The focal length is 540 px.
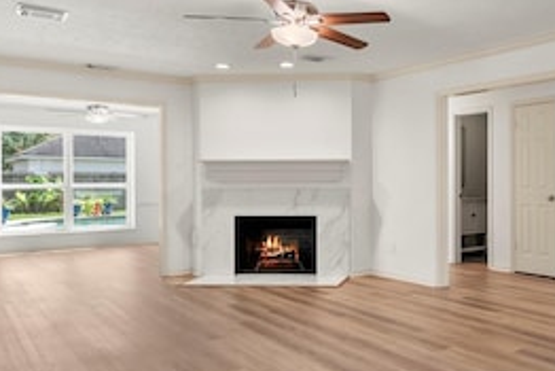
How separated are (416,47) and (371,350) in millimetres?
2998

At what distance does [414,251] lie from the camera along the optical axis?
623 cm

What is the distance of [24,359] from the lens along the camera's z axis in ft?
14.4

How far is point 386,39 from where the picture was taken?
16.3 ft

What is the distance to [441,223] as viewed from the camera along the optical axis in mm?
5874

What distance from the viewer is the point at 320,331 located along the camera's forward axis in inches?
175

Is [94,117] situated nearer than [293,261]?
No

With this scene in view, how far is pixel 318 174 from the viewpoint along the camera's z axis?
6866 millimetres

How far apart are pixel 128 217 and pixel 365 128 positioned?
601cm

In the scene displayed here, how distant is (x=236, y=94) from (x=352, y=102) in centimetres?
147

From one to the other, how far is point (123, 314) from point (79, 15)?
2612mm

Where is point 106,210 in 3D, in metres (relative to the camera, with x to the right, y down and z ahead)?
(-2.91, 0.45, 11.31)

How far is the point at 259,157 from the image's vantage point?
699cm

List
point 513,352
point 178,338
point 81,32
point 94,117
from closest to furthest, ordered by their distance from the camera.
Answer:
point 513,352 → point 178,338 → point 81,32 → point 94,117

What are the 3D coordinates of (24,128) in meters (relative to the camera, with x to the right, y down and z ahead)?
(-3.95, -0.97, 10.57)

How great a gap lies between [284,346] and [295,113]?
343cm

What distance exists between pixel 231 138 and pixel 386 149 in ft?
6.30

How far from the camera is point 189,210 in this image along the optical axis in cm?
771

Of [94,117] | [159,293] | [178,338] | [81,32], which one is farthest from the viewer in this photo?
[94,117]

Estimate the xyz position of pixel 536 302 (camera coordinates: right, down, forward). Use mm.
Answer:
(2522, 1150, 4853)

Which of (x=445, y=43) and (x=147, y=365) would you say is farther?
(x=445, y=43)

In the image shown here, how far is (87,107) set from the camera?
9640 mm

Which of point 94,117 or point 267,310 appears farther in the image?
point 94,117
